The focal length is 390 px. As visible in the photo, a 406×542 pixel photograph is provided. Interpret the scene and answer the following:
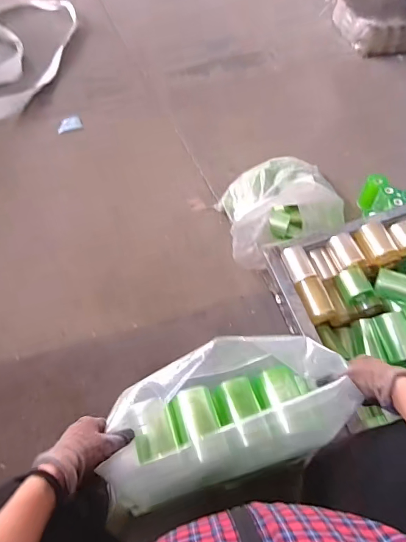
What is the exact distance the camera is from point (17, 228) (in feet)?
4.443

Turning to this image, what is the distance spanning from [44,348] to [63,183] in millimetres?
694

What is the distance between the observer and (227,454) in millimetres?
581

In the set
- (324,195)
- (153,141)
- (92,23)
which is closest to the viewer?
(324,195)

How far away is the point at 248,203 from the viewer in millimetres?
1254

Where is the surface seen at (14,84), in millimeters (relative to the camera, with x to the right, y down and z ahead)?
(-902, -890, 1880)

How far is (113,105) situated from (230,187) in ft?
2.518

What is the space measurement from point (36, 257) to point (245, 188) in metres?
0.719

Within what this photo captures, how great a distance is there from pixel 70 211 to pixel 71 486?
1.109m

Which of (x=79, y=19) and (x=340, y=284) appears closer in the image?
(x=340, y=284)

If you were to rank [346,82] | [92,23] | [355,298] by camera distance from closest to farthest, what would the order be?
[355,298] < [346,82] < [92,23]

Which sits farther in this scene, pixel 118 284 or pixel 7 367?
pixel 118 284

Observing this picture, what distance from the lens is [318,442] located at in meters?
0.576

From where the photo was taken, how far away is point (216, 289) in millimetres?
1142

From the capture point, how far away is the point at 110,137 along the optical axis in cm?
161.5

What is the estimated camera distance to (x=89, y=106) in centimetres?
170.5

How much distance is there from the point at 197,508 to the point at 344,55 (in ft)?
6.767

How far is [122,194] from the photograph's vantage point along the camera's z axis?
1451 mm

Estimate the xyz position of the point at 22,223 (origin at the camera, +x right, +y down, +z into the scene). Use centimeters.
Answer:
(-62.5, -16.4, 136.5)

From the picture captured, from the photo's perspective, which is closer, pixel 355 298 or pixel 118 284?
pixel 355 298

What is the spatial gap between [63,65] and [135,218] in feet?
3.752

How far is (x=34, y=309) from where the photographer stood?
116.3cm

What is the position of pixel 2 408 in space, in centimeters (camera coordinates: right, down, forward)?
(-49.0, 33.6, 96.3)
